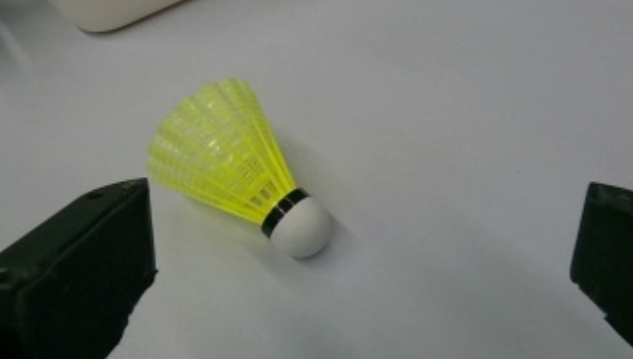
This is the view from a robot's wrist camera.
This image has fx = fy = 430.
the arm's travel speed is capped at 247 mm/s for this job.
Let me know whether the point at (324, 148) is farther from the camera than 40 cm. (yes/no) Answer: No.
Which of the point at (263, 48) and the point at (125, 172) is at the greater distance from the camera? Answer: The point at (263, 48).
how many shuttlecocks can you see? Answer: there's just one shuttlecock.
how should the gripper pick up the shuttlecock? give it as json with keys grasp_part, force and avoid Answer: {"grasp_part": "rounded head", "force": "gentle", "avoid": "crushing the flared skirt"}
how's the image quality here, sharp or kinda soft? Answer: a bit soft and grainy
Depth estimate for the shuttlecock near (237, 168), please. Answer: About 18.3 cm.
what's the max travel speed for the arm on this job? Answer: the arm's travel speed is capped at 247 mm/s.
